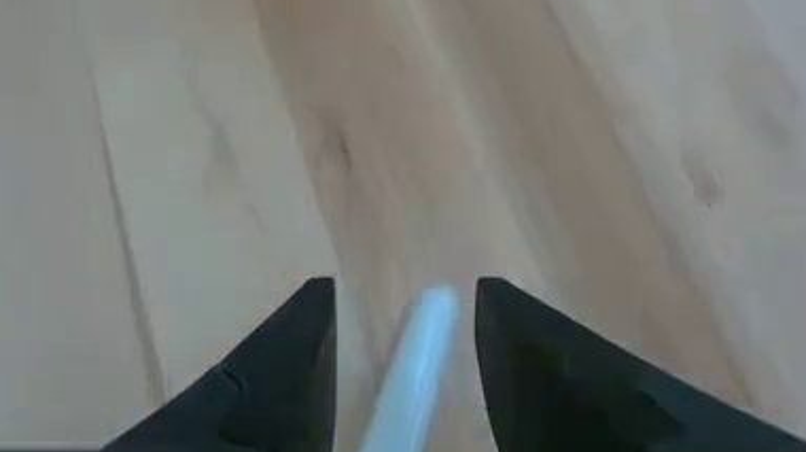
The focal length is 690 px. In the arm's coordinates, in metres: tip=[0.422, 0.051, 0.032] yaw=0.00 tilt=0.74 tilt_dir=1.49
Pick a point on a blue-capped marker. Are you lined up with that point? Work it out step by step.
Blue-capped marker: at (399, 402)
Where the gripper would land if it went straight down: (372, 342)
Error right in the image ≈ 0.005 m
Error up in the image ≈ -0.013 m
Image right, in the arm's axes = (cos(yaw), sin(yaw)) = (cos(0.00), sin(0.00)) = (1.000, 0.000)
Image up, in the arm's axes = (-sin(yaw), cos(yaw)) = (0.000, 1.000)
Move = error right × image right + error up × image up = 0.005 × (1.000, 0.000) + (-0.013) × (0.000, 1.000) = (0.005, -0.013) m
Target = tip + move = (0.422, 0.051) + (0.005, -0.013) = (0.427, 0.038) m
Distance to move = √(0.005² + (-0.013)²) = 0.014 m
Lined up (within 0.02 m)? 0.014 < 0.02, so yes
